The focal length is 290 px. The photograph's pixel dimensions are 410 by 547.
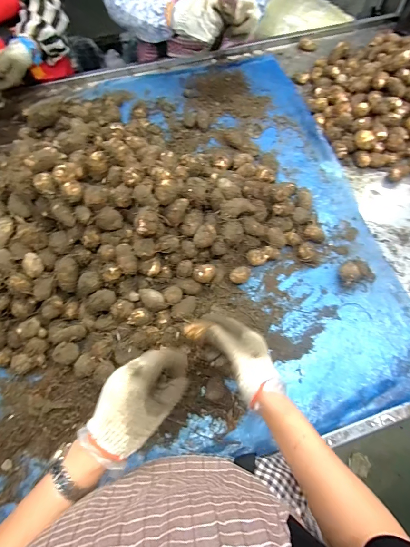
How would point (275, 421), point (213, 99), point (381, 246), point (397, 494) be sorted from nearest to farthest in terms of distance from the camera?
point (275, 421) → point (381, 246) → point (213, 99) → point (397, 494)

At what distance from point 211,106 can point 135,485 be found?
2.861 feet

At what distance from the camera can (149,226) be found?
502 mm

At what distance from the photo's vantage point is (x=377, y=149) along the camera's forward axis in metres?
0.740

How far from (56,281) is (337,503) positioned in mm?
537

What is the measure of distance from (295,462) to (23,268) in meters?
0.523

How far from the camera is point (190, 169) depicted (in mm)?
605

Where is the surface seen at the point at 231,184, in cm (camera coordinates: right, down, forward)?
(5.4, -17.7, 58.7)

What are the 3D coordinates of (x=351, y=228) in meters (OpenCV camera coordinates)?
(0.338, -0.105, 0.679)

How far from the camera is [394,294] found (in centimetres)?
60.8

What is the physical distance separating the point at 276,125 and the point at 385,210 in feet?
1.181

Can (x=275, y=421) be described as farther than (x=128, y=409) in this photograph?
Yes

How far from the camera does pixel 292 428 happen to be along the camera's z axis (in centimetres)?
37.7

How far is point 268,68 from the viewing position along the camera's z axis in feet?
2.916

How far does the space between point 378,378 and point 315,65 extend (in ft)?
2.911

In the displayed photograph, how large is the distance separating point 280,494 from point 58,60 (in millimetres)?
1136

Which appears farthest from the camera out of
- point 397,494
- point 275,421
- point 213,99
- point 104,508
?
point 397,494

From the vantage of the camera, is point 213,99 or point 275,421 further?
point 213,99

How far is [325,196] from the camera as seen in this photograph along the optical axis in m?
0.709

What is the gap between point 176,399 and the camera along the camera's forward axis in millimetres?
359

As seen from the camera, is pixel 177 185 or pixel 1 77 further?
pixel 1 77

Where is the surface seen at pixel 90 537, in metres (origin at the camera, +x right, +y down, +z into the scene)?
(-0.092, 0.212, 0.236)

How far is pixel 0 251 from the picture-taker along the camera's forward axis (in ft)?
1.695
